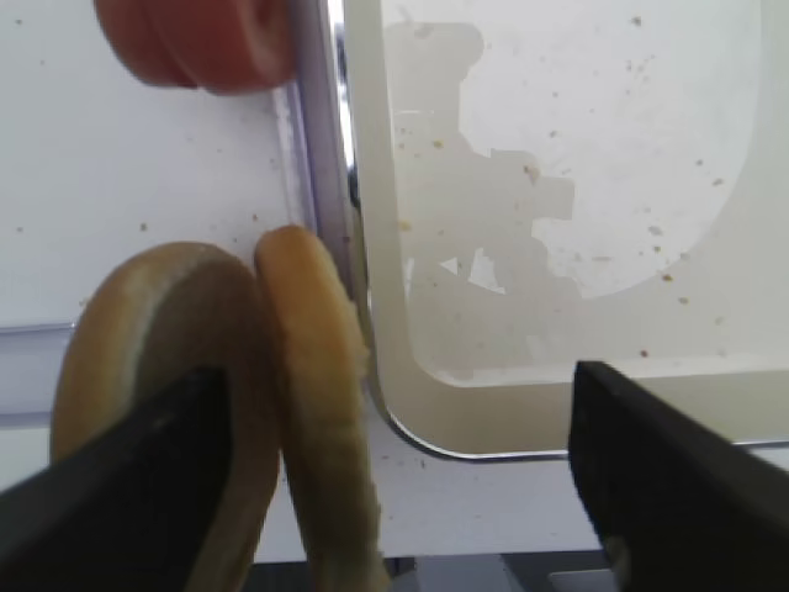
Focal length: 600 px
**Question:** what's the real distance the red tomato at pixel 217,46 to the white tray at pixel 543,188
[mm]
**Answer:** 98 millimeters.

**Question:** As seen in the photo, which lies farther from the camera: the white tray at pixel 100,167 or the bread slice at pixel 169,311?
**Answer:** The white tray.

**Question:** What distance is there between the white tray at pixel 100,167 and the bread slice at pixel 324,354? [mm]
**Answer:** 105 millimeters.

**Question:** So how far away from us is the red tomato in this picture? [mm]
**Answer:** 109 millimeters.

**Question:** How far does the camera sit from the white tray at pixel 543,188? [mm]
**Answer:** 172 millimeters.

